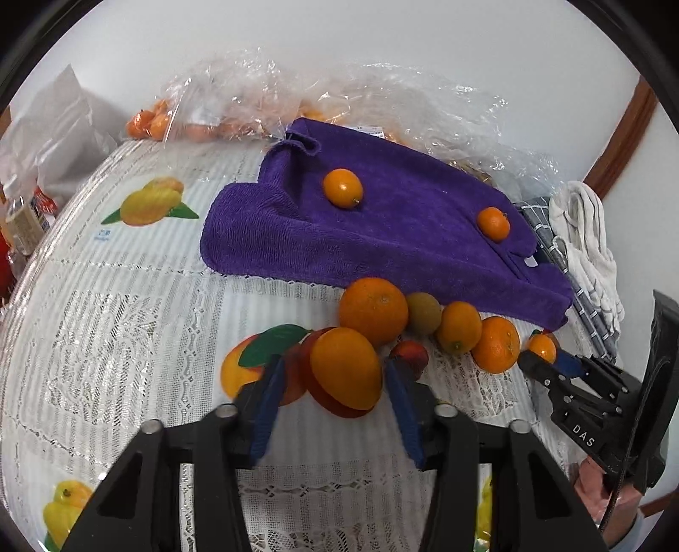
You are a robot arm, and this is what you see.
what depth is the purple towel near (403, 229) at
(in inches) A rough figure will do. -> about 9 in
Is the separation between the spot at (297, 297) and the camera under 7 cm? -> no
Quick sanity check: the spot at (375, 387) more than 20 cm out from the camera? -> no
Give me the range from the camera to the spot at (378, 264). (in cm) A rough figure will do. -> about 16 cm
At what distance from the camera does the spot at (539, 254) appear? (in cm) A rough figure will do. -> about 27 cm
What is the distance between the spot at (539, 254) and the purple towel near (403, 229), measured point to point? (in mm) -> about 215 mm
